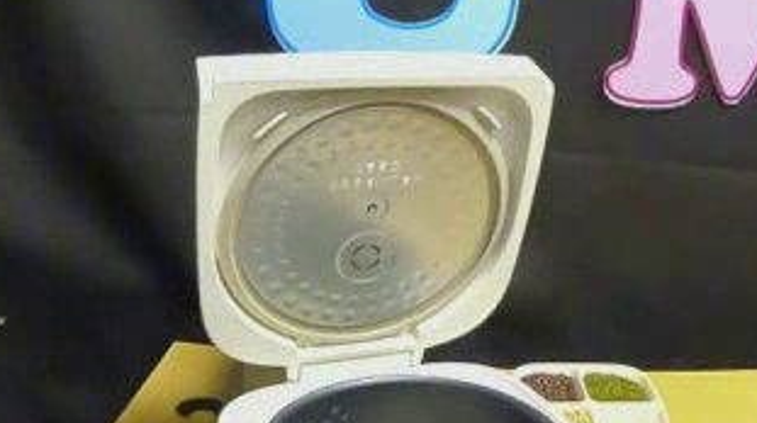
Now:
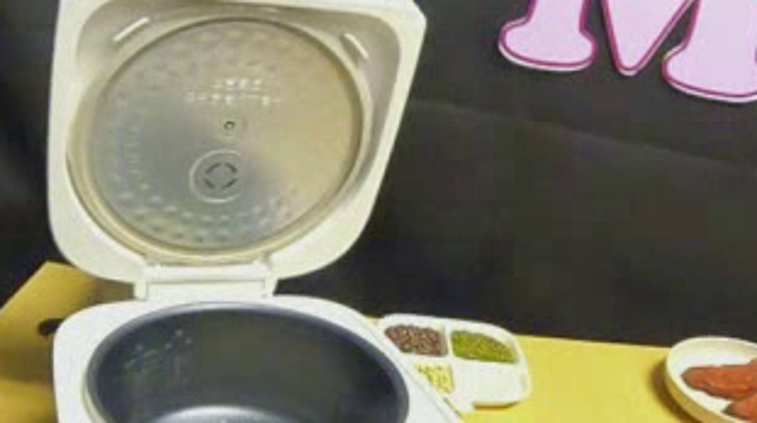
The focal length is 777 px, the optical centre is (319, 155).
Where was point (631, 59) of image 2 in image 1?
[733, 88]
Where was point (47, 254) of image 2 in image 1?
[181, 336]
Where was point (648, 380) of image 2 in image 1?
out of view
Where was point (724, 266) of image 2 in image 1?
out of view
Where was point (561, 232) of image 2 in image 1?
[683, 266]
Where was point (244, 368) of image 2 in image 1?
out of view
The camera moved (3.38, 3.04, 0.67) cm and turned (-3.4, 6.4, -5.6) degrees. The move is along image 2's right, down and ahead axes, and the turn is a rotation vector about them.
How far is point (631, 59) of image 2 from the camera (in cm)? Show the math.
Same point in image 1: (733, 88)
Lens distortion: too large to triangulate
Estimated depth ≈ 83.6 cm
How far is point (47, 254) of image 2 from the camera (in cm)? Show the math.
Same point in image 1: (181, 336)
Lens distortion: too large to triangulate
Estimated depth ≈ 91.7 cm
